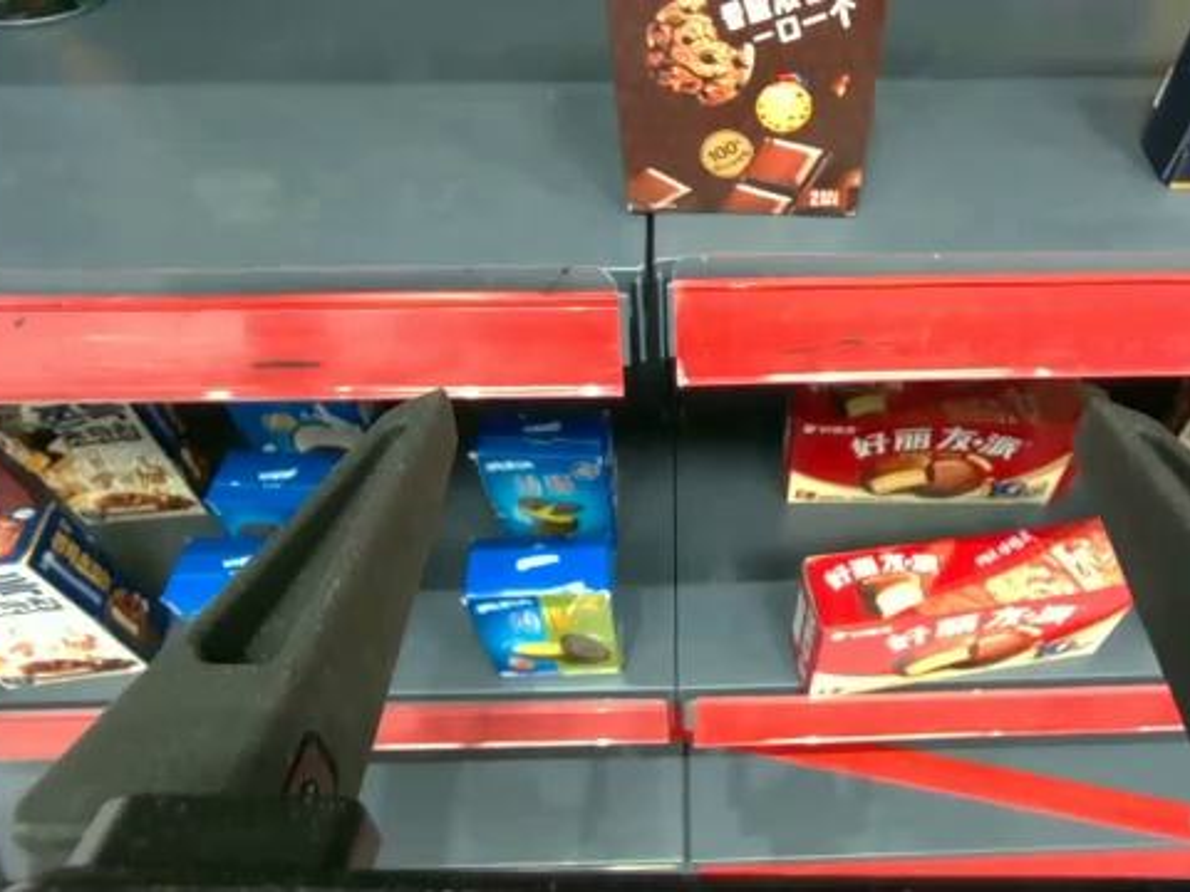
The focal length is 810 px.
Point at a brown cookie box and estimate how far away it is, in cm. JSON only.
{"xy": [742, 100], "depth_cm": 28.7}
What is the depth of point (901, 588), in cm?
54.2
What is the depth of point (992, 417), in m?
0.626
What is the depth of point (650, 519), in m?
0.693
